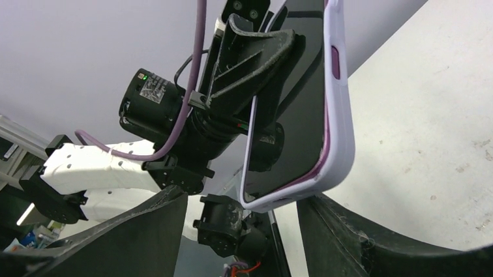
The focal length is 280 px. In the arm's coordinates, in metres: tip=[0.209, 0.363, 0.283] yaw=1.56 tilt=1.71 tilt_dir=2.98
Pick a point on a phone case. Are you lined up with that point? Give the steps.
Phone case: pixel (330, 172)
Spot straight below the gripper: (246, 194)
Error right in the picture ≈ 0.051 m
Error up in the picture ≈ -0.030 m (measured in the arm's xy plane; from this camera angle, the point appears above the landing spot)
Picture right, in the arm's axes = (cos(yaw), sin(yaw)) = (cos(1.56), sin(1.56)) = (0.011, 1.000)
Picture up, in the arm's axes = (-sin(yaw), cos(yaw)) = (-1.000, 0.011)
Move = error right · picture right + error up · picture up = 0.051 · (0.011, 1.000) + (-0.030) · (-1.000, 0.011) = (0.031, 0.051) m
Goal = tip + move = (0.209, 0.363) + (0.031, 0.051) = (0.240, 0.414) m
Distance to move = √(0.031² + 0.051²) = 0.060 m
Lined up (within 0.02 m)? 0.060 ≥ 0.02, so no
